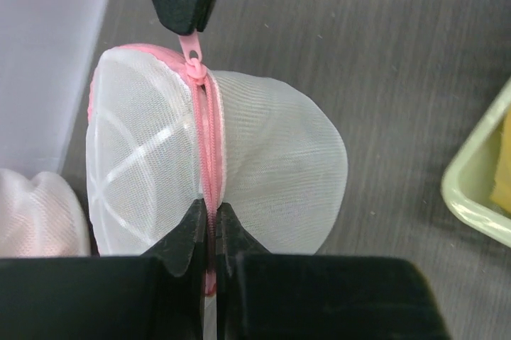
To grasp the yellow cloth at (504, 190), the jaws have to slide right.
